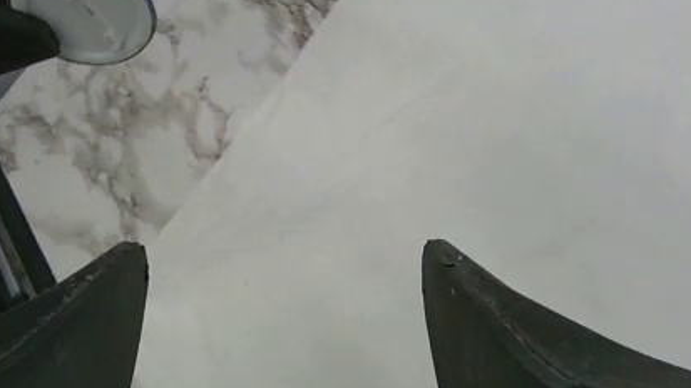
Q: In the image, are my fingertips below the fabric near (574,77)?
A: yes
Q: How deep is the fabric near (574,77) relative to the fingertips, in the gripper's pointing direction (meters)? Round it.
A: 0.22 meters
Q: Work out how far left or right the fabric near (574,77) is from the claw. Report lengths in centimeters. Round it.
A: right 17 centimeters
